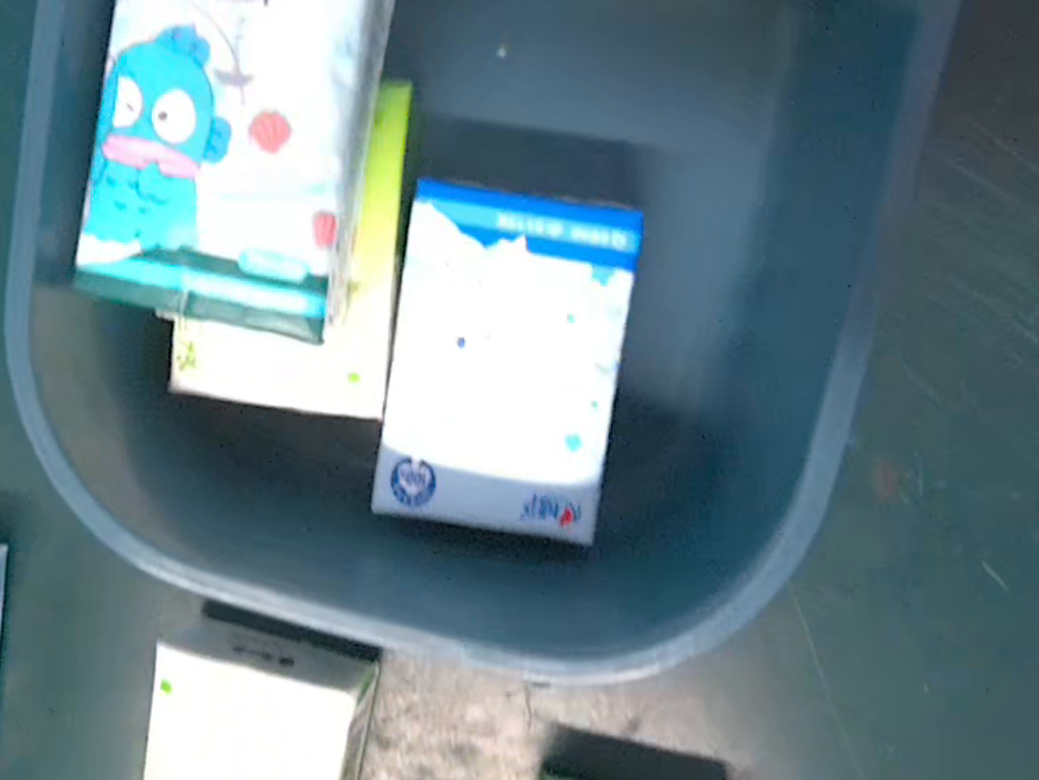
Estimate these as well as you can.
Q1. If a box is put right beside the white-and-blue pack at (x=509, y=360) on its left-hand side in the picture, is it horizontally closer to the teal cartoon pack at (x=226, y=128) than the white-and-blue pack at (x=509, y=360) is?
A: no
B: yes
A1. B

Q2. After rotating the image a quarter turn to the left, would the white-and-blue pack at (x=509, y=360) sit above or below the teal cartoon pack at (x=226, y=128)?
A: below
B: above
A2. B

